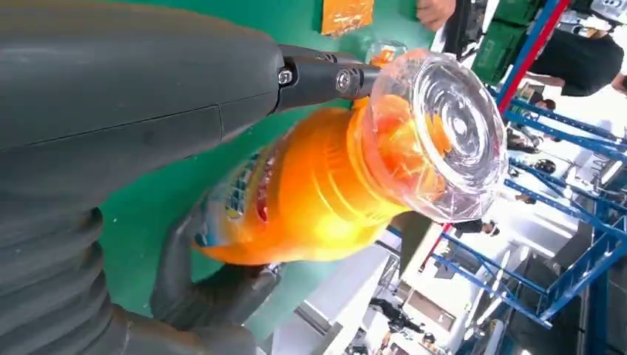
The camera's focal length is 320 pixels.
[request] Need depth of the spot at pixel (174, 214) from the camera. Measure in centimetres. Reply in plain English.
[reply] The distance from the camera to the spot at pixel (174, 214) is 37 centimetres.
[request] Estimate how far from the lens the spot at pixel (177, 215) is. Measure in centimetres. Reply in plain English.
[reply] The spot at pixel (177, 215) appears at a camera distance of 38 centimetres.
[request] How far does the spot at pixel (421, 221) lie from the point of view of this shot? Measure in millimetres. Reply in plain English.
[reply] Relative to the camera, the spot at pixel (421, 221) sits at a depth of 892 millimetres.
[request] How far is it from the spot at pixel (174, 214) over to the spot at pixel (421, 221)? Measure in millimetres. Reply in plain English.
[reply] In the real scene, the spot at pixel (174, 214) and the spot at pixel (421, 221) are separated by 698 millimetres, point to point.
